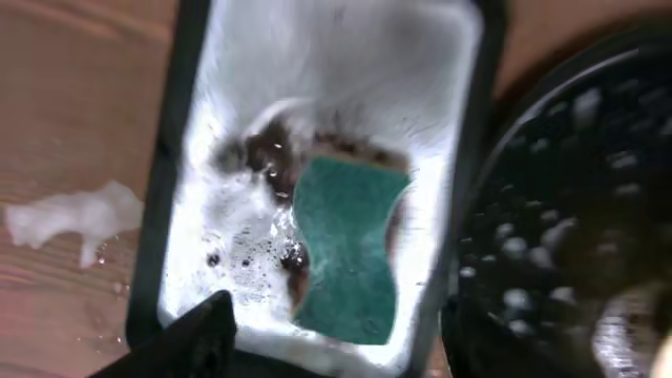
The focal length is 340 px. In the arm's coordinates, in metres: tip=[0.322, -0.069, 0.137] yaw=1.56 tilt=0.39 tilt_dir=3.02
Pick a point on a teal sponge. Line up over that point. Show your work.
Teal sponge: pixel (347, 247)
Spot straight below the gripper: (327, 228)
Offset right in the picture ≈ 0.012 m
Offset up in the picture ≈ -0.012 m
Picture right, in the arm's axes = (cos(yaw), sin(yaw)) = (cos(1.56), sin(1.56)) = (0.011, 1.000)
Picture up, in the arm's axes = (-sin(yaw), cos(yaw)) = (-1.000, 0.011)
Move = offset right × picture right + offset up × picture up = 0.012 × (0.011, 1.000) + (-0.012) × (-1.000, 0.011) = (0.012, 0.012) m
New position = tip + move = (0.322, -0.069) + (0.012, 0.012) = (0.334, -0.057) m
Distance to move = √(0.012² + 0.012²) = 0.017 m
Lined up to begin with (within 0.02 m)? 0.017 < 0.02, so yes
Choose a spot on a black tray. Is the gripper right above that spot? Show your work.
Black tray: pixel (568, 210)
Spot straight below the gripper: (327, 228)
Offset right in the picture ≈ 0.171 m
Offset up in the picture ≈ 0.011 m
Picture right, in the arm's axes = (cos(yaw), sin(yaw)) = (cos(1.56), sin(1.56)) = (0.011, 1.000)
Picture up, in the arm's axes = (-sin(yaw), cos(yaw)) = (-1.000, 0.011)
Move = offset right × picture right + offset up × picture up = 0.171 × (0.011, 1.000) + 0.011 × (-1.000, 0.011) = (-0.009, 0.171) m
New position = tip + move = (0.322, -0.069) + (-0.009, 0.171) = (0.313, 0.102) m
Distance to move = √((-0.009)² + 0.171²) = 0.171 m
Lined up (within 0.02 m)? 0.171 ≥ 0.02, so no
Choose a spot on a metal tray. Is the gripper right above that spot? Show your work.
Metal tray: pixel (441, 63)
Spot straight below the gripper: (327, 228)
Offset right in the picture ≈ 0.073 m
Offset up in the picture ≈ 0.109 m
Picture right, in the arm's axes = (cos(yaw), sin(yaw)) = (cos(1.56), sin(1.56)) = (0.011, 1.000)
Picture up, in the arm's axes = (-sin(yaw), cos(yaw)) = (-1.000, 0.011)
Move = offset right × picture right + offset up × picture up = 0.073 × (0.011, 1.000) + 0.109 × (-1.000, 0.011) = (-0.108, 0.074) m
New position = tip + move = (0.322, -0.069) + (-0.108, 0.074) = (0.214, 0.005) m
Distance to move = √((-0.108)² + 0.074²) = 0.131 m
Lined up (within 0.02 m)? 0.131 ≥ 0.02, so no
